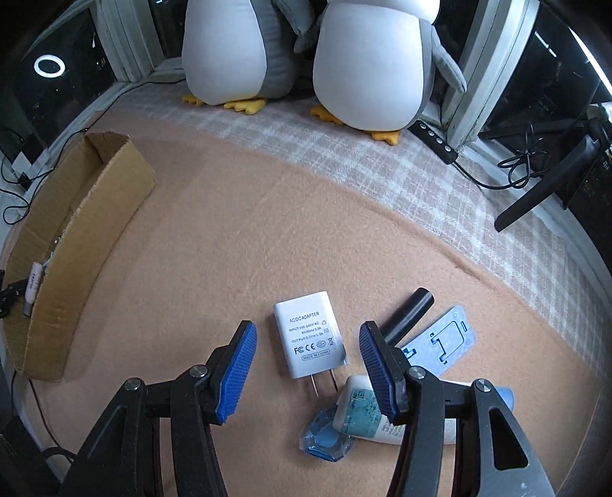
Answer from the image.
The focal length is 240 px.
Prompt: How far away does the white plug adapter at (x=309, y=339) sit from the point where this was shot? (Unit: m) Answer in a sentence.
Response: The white plug adapter at (x=309, y=339) sits about 0.132 m away.

Prompt: Can you tell me which is farther away, the small blue packet at (x=327, y=440) or the pale blue flat stand at (x=444, y=339)? Answer in a sentence.
Response: The pale blue flat stand lies farther out.

Prompt: Calculate the distance from the point at (x=137, y=211) to the pale blue flat stand at (x=444, y=339). (Unit: m) Answer in a sentence.
Response: I'd say 0.298 m.

